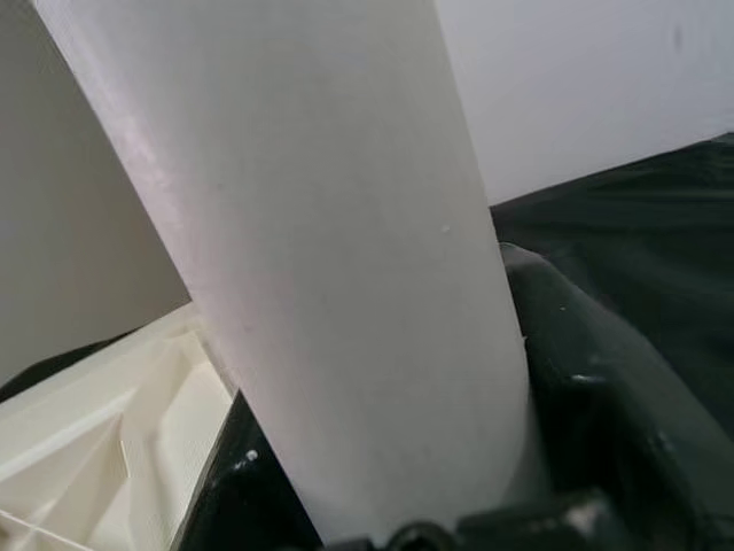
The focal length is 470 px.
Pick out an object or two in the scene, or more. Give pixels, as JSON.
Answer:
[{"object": "white tube", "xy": [334, 264]}]

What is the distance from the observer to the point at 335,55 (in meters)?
0.058

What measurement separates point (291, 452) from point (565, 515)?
3.3cm

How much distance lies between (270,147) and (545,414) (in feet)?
0.158

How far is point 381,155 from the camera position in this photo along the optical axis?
0.202ft

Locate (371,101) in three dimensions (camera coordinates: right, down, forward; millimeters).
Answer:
(0, -22, 61)

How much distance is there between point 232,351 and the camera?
0.059 meters

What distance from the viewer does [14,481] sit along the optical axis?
26.5cm

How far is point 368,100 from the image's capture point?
2.40 inches

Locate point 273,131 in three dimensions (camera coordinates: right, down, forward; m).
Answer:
(-0.012, -0.017, 0.058)

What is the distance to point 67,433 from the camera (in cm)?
29.2

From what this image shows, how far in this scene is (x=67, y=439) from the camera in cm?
28.7

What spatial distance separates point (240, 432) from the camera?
0.198 ft
